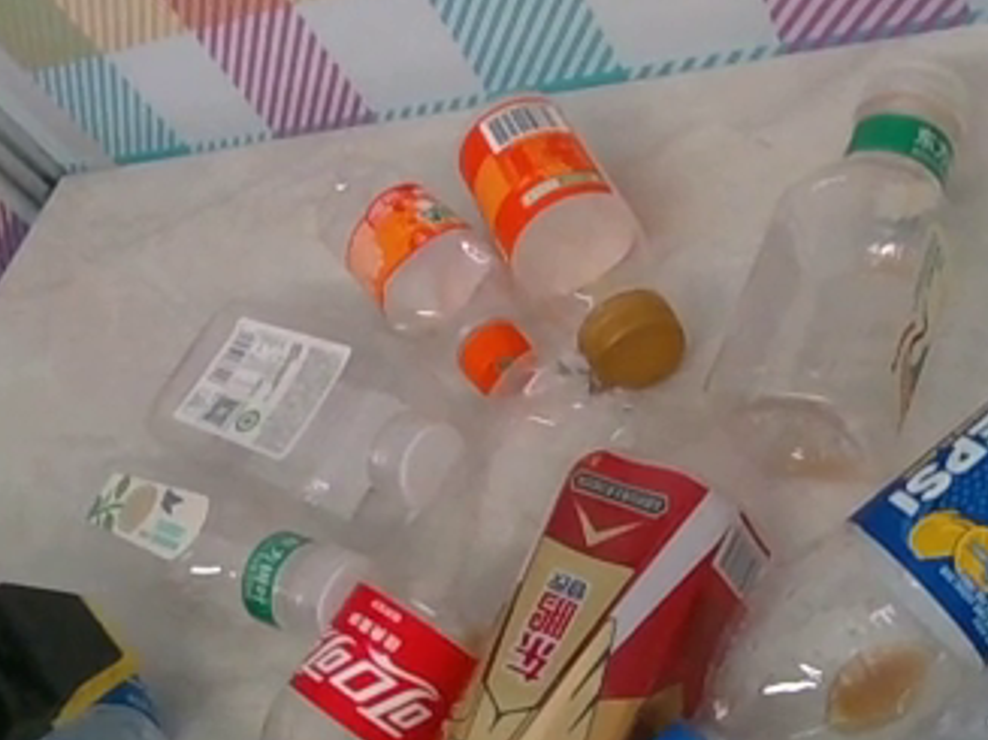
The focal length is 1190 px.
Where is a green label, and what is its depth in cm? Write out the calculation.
Location: (901, 134)
Endpoints: (857, 127), (952, 156)
Apparent size = sqrt((952 - 857)**2 + (156 - 127)**2) = 99 px
Actual size ~ 3.6 cm
Distance from the camera = focal length * actual size / apparent size = 1190 * 3.6 / 99 = 43.3 cm
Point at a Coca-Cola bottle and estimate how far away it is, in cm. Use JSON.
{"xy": [351, 735], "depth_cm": 41.1}
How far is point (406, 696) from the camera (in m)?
0.413
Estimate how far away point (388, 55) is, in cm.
68.9
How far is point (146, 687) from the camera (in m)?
0.551
